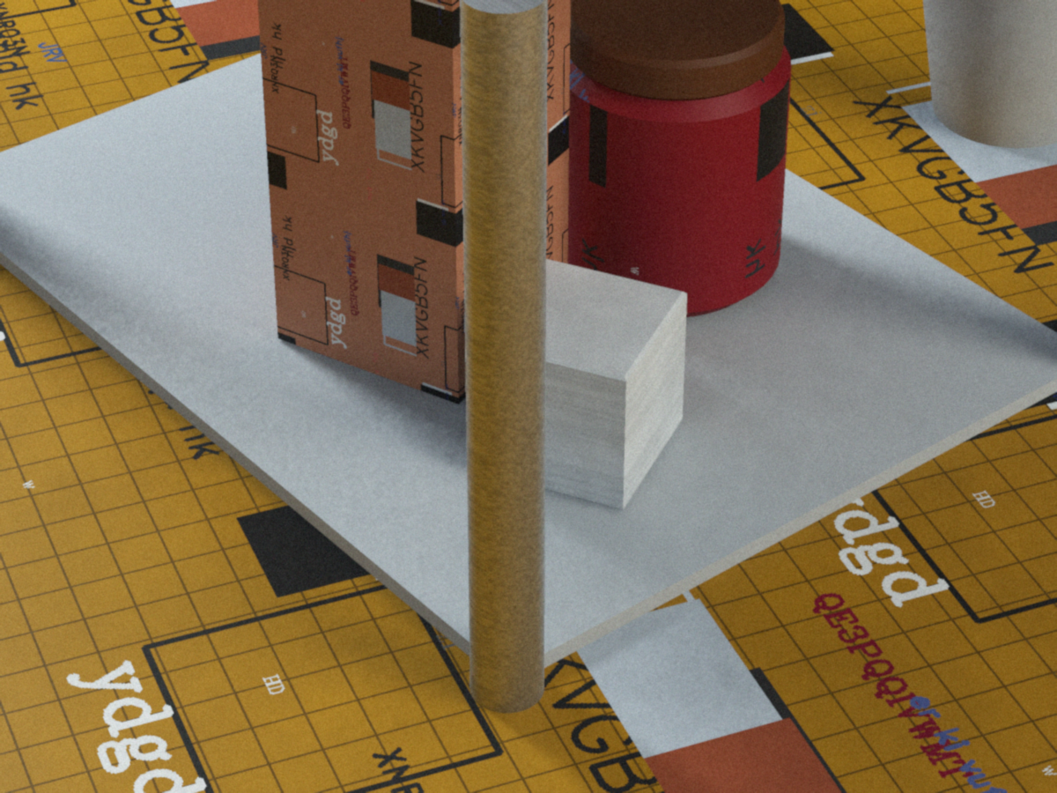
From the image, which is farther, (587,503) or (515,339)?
(587,503)

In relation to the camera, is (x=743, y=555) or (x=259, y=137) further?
(x=259, y=137)

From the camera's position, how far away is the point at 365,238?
0.952 m

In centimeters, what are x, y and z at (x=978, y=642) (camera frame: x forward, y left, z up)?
(88.5, -13.4, -7.3)

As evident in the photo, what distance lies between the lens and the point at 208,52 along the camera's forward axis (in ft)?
3.830

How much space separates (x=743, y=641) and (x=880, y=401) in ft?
0.405

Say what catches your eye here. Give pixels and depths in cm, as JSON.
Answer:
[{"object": "jar", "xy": [678, 144], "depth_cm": 96.3}]

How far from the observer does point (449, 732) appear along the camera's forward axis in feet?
2.799

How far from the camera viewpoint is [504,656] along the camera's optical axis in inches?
33.34

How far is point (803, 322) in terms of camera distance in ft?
3.308

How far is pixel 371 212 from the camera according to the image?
37.21 inches

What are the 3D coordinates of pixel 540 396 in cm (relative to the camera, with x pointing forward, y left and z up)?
(79.9, -0.3, 0.0)

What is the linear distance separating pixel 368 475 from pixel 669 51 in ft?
0.546

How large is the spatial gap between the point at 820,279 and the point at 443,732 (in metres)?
0.256

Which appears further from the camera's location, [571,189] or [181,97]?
[181,97]

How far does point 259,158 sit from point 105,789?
0.326 meters

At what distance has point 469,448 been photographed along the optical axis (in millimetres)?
811

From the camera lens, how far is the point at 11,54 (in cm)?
116.6
